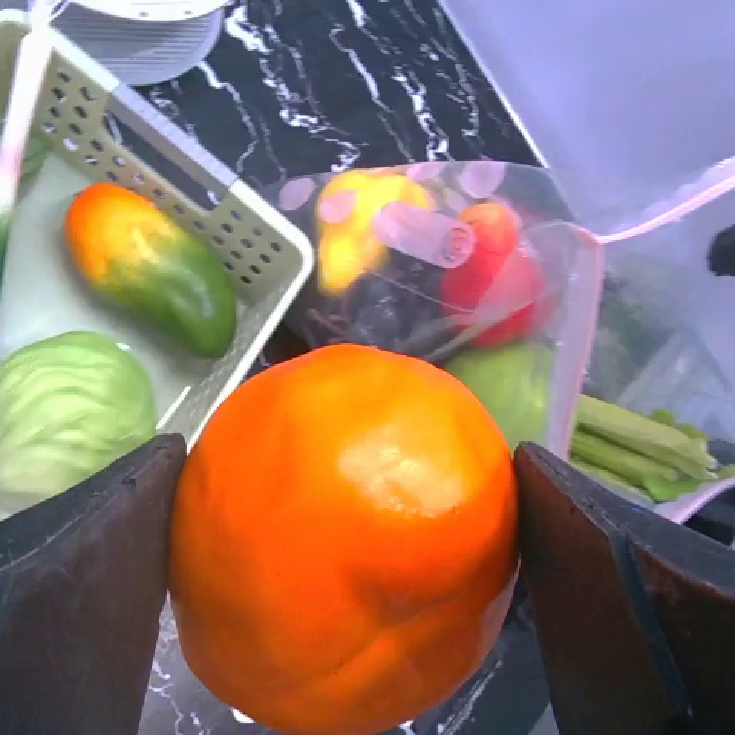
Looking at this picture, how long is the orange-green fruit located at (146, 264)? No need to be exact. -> 88 mm.
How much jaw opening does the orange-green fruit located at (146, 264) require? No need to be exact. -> 45 mm.
